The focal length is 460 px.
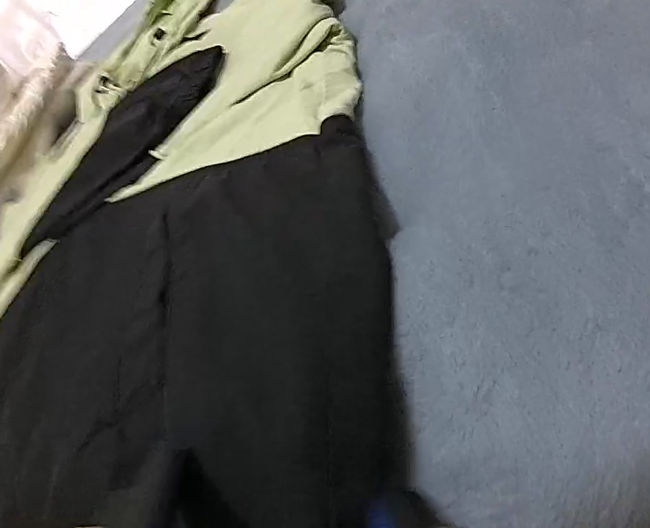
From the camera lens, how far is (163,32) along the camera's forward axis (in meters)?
0.495

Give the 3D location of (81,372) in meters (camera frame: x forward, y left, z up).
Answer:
(0.196, 0.120, -0.051)

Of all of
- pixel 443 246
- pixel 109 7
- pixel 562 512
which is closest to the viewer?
pixel 562 512

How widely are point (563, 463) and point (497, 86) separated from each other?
13.3cm

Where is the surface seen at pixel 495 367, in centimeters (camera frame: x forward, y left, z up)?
(10.4, -4.2, -2.4)

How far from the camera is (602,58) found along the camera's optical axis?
0.441ft

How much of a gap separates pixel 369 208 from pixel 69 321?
19.7cm

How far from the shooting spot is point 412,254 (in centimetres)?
13.7

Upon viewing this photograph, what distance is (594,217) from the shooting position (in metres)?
0.109

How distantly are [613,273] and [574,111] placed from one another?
2.48 inches

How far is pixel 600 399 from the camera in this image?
0.085 m

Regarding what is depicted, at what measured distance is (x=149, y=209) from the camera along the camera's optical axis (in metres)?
0.251

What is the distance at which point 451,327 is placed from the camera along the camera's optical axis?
0.116 metres

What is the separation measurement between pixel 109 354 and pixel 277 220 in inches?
3.97

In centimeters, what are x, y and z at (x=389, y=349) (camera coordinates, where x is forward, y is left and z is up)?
(12.1, -1.8, -2.3)

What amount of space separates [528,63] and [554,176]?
62 mm

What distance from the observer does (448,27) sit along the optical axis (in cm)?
19.8

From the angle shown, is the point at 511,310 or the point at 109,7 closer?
the point at 511,310

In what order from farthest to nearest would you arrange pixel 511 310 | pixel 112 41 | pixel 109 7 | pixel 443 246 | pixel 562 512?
pixel 109 7
pixel 112 41
pixel 443 246
pixel 511 310
pixel 562 512

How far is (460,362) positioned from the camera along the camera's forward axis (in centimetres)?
10.9

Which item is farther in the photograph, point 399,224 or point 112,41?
point 112,41

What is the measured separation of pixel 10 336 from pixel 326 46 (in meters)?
0.318

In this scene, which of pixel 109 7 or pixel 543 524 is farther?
pixel 109 7
